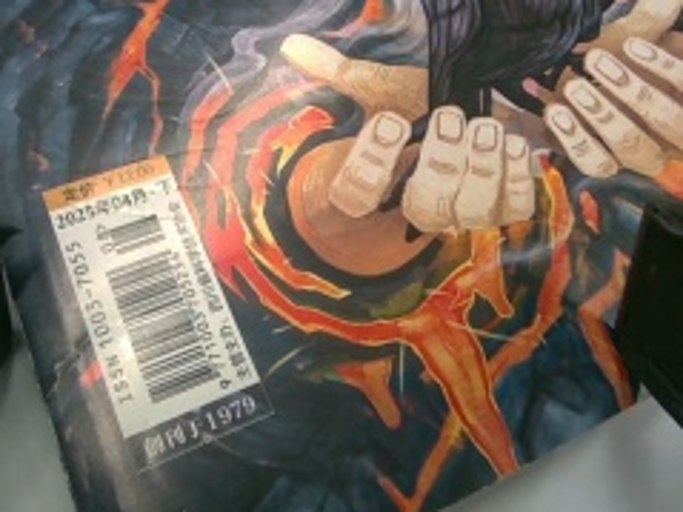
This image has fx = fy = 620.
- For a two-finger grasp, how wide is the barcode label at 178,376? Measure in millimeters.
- The barcode label at 178,376 is roughly 19 mm across.
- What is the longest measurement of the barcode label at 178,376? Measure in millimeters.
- The real-world length of the barcode label at 178,376 comes to approximately 44 mm.
